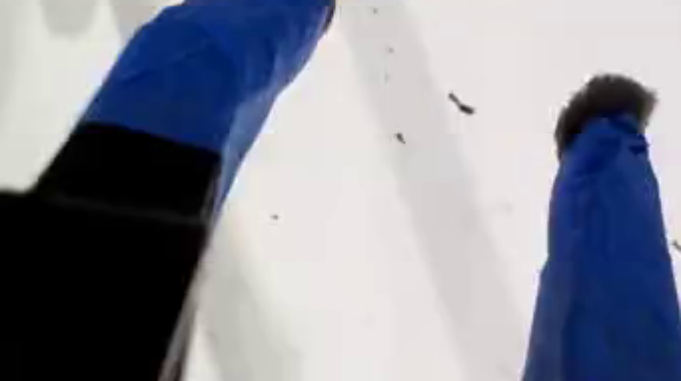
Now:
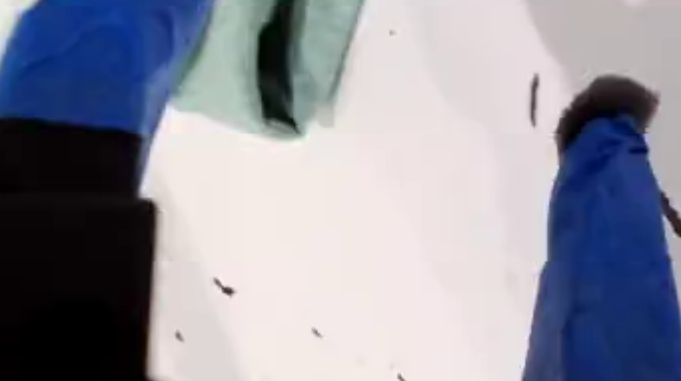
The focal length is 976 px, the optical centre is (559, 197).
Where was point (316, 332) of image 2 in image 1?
hidden
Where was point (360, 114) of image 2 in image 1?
out of view
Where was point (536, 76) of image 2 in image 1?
out of view
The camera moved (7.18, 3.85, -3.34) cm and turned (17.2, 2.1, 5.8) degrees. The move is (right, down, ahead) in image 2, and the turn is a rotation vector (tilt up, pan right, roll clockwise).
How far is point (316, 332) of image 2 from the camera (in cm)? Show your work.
Same point in image 1: hidden, so can't triangulate
Estimated depth ≈ 29.9 cm
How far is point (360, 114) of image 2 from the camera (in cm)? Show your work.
Same point in image 1: out of view, so can't triangulate
Estimated depth ≈ 27.8 cm
